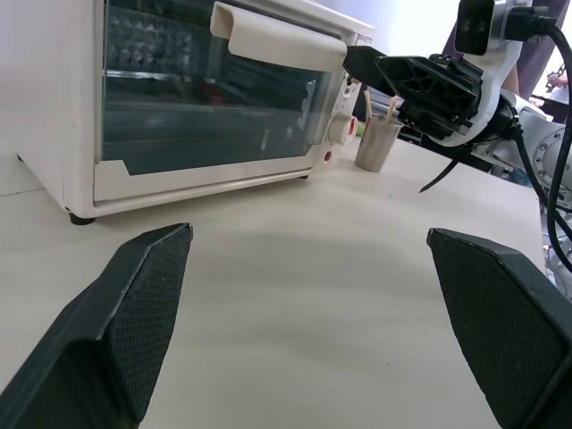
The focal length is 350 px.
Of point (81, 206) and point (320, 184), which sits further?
point (320, 184)

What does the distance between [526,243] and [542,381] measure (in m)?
0.480

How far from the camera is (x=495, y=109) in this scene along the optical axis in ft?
0.872

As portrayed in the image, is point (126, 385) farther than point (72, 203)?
No

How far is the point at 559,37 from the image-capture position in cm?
22.3

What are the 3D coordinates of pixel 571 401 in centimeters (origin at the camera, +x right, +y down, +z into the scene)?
(4.7, 3.1, 5.7)

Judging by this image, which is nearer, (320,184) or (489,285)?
(489,285)

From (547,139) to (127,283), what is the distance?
1.118ft

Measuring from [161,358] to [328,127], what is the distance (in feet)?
1.195

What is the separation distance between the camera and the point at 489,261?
7.6cm

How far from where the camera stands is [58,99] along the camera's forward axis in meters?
0.217

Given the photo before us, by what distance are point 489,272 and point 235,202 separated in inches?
12.28

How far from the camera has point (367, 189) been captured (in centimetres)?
49.6

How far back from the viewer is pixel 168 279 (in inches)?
3.25

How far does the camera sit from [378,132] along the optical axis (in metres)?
0.524

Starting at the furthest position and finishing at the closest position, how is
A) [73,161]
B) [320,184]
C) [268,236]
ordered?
[320,184]
[268,236]
[73,161]

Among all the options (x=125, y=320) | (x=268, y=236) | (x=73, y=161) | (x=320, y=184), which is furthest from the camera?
(x=320, y=184)

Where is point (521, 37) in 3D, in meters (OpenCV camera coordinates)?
(0.161, -0.122, 0.237)

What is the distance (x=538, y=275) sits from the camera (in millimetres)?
69

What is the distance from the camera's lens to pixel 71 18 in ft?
0.609

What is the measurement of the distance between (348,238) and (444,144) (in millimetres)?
131

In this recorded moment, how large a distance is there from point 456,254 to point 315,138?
0.329 m

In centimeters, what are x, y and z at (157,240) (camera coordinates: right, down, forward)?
(-2.9, 0.6, 8.0)
